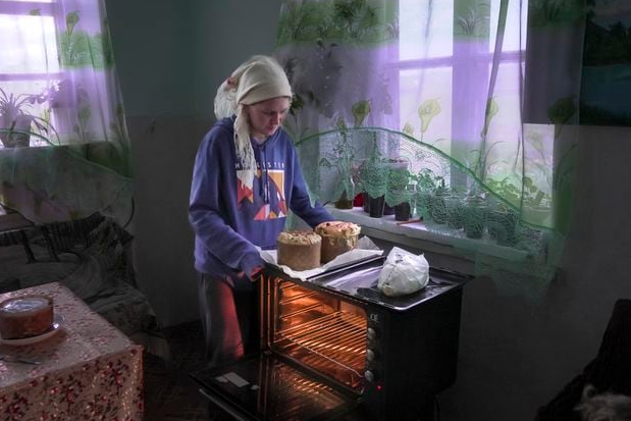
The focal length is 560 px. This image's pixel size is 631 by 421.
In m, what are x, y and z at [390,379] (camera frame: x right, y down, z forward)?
(0.23, 0.53, 1.74)

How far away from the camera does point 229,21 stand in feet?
11.4

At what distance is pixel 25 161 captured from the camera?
3.13 m

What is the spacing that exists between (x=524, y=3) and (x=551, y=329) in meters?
1.18

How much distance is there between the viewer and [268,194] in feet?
7.57

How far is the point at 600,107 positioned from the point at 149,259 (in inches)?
120

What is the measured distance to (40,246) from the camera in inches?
126

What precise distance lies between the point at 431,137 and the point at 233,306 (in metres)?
1.05

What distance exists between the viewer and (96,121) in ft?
10.8

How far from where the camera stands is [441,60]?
211 cm

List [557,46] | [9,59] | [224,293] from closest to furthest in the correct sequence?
[557,46] → [224,293] → [9,59]

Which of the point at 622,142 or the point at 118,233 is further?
the point at 118,233

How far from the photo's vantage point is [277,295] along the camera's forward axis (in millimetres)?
2141

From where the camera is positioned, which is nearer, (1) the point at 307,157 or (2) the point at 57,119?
(1) the point at 307,157

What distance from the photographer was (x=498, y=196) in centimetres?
201

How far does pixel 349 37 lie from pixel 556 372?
1569 millimetres

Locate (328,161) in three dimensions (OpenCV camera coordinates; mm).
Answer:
(60, -225, 2552)

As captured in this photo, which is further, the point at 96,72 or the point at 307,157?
the point at 96,72

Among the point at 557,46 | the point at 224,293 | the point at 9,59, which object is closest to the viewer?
the point at 557,46

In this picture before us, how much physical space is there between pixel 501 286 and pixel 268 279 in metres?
0.88

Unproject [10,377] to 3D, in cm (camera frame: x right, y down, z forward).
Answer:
(-79, 43, 143)

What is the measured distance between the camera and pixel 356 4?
7.63 feet

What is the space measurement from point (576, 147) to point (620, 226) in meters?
0.30
